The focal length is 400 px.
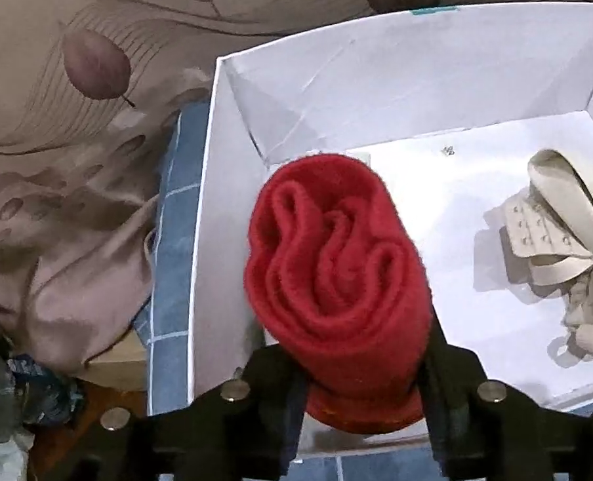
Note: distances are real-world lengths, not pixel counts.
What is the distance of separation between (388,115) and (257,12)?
14.0 centimetres

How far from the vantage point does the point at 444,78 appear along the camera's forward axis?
262mm

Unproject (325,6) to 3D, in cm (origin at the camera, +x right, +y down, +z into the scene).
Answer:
(1.8, -18.6, 28.3)

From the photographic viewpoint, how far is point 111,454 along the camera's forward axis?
66mm

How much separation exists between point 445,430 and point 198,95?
1.354ft

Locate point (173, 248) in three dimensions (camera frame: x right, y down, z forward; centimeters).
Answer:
(-10.1, 0.7, 31.9)

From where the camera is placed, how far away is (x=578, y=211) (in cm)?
18.3

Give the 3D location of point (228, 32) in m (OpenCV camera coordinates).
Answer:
(-0.066, -0.181, 0.320)

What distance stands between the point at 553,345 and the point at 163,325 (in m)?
0.269

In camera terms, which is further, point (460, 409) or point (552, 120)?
point (552, 120)

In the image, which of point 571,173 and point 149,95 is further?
point 149,95

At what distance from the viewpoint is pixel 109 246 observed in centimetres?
54.5

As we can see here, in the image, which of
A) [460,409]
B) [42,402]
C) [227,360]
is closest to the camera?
[460,409]

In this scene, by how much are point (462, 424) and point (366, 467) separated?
0.162m

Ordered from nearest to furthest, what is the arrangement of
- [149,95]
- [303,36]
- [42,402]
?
[303,36] → [149,95] → [42,402]

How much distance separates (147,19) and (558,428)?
0.377 meters

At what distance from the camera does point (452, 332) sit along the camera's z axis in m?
0.235

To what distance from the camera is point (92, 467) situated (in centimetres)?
6.4

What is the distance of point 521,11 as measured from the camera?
20.7 cm

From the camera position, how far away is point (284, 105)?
0.924 feet

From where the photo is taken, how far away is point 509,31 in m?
0.221

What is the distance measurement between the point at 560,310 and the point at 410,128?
18.1 centimetres

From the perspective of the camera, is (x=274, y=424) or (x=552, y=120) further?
(x=552, y=120)
